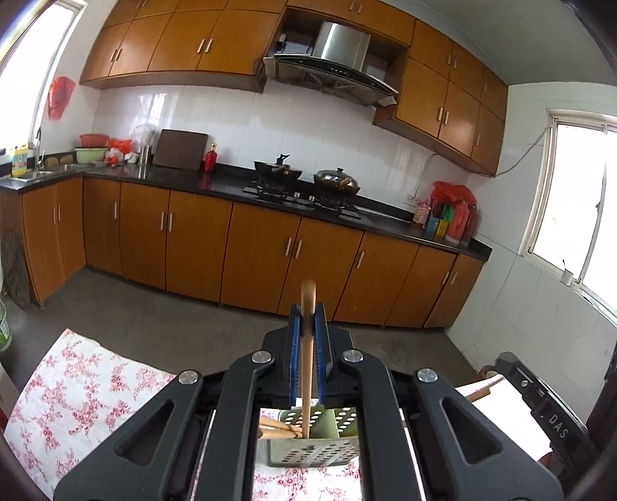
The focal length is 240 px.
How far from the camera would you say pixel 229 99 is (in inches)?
56.61

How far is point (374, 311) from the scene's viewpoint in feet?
5.14

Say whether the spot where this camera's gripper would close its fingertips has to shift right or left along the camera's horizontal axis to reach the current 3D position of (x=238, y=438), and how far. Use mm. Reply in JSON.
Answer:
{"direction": "left", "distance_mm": 17}

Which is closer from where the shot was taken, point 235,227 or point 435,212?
point 235,227

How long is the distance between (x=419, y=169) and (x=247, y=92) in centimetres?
151.6

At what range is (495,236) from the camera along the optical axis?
1.48 metres

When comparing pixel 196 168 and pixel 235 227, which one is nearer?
pixel 235 227

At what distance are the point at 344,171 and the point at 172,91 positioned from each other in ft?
5.11

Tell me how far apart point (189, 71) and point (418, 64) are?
4.979 feet

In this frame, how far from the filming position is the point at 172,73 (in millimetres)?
1045

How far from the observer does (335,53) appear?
1136 millimetres

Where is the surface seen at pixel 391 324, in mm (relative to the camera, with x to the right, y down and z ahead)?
(626, 555, 1646)

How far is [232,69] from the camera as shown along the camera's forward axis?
106.3 cm

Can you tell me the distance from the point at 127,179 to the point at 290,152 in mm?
1143

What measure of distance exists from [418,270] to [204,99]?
1991 millimetres

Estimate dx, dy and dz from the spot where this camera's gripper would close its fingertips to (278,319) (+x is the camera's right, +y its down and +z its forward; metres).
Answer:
(-0.195, 0.424, 1.398)

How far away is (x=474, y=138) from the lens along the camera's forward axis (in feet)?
4.48

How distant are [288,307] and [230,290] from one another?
1.245ft

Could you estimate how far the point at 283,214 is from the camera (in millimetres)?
1243

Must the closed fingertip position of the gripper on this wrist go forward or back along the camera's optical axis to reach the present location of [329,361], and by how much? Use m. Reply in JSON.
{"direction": "back", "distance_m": 0.053}

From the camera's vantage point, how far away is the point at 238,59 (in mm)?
1040

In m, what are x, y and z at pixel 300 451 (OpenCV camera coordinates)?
(-0.009, 0.227, 0.198)

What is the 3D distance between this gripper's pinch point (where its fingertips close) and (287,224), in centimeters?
115.5

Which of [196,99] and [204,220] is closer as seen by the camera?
[204,220]

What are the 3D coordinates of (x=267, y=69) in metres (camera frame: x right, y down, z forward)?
(-0.266, -1.186, 1.213)
